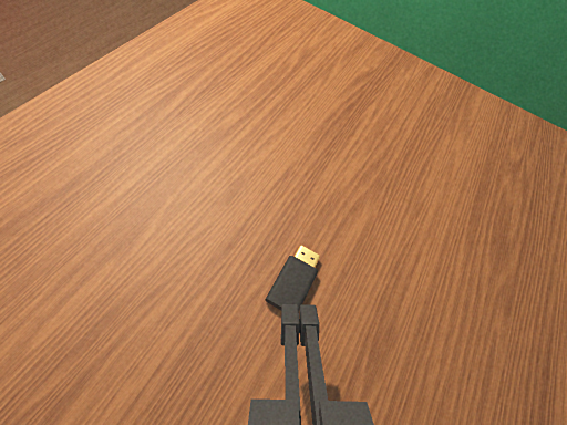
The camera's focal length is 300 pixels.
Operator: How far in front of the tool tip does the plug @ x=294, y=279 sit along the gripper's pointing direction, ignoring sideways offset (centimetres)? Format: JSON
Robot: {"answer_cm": 4.1}
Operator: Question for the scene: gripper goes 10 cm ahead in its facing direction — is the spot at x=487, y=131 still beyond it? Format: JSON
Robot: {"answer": true}
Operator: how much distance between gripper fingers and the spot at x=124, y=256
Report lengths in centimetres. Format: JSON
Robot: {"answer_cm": 12.1}
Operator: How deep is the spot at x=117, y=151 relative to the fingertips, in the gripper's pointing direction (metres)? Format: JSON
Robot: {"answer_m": 0.098}
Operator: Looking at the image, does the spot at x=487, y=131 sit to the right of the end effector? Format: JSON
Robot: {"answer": true}
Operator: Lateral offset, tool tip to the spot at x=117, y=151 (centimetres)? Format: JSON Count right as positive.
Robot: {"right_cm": -13.6}
